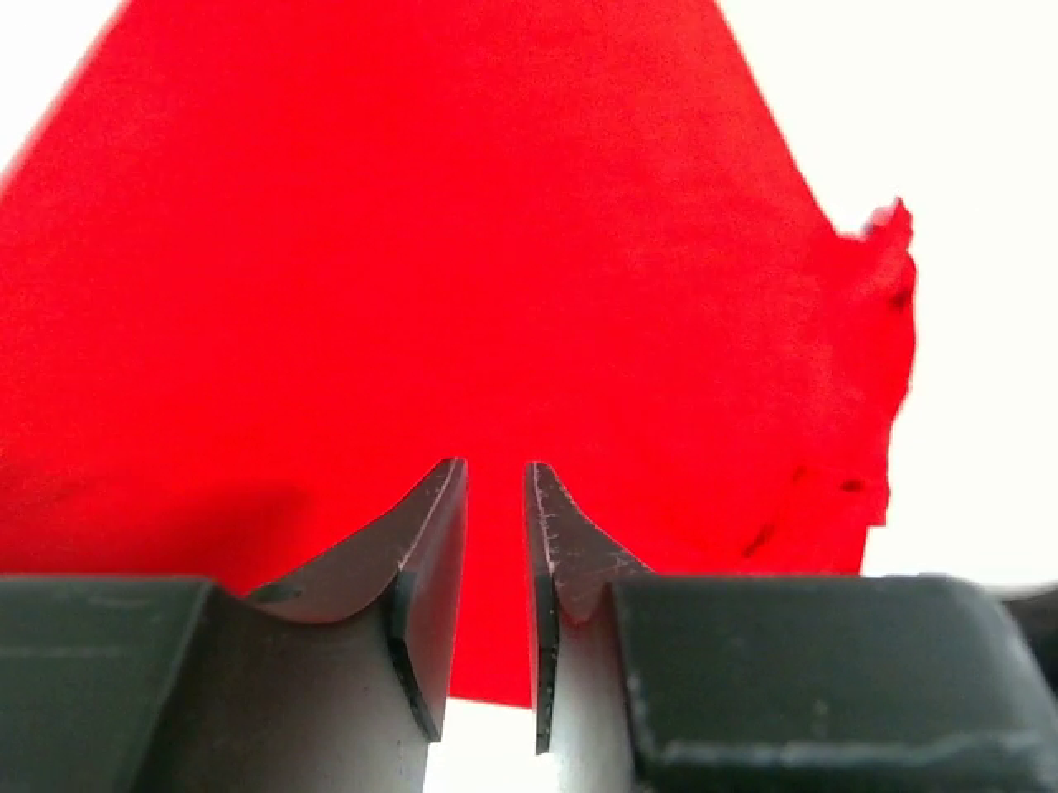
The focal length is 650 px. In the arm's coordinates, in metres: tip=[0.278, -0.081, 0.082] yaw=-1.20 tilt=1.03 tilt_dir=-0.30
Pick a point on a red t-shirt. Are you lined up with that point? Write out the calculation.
Red t-shirt: pixel (463, 265)
Going straight down, the gripper lands at: (333, 433)
Error right in the image ~ 0.050 m
Error up in the image ~ 0.052 m
Image right, in the arm's axes = (cos(yaw), sin(yaw)) = (cos(-1.20), sin(-1.20)) = (0.362, -0.932)
Image up, in the arm's axes = (-sin(yaw), cos(yaw)) = (0.932, 0.362)
Move = error right * image right + error up * image up = 0.050 * (0.362, -0.932) + 0.052 * (0.932, 0.362) = (0.067, -0.028) m
Target = tip + move = (0.278, -0.081) + (0.067, -0.028) = (0.345, -0.109) m
Distance to move = sqrt(0.067**2 + (-0.028)**2) = 0.073 m
Lined up (within 0.02 m)? 0.073 >= 0.02, so no
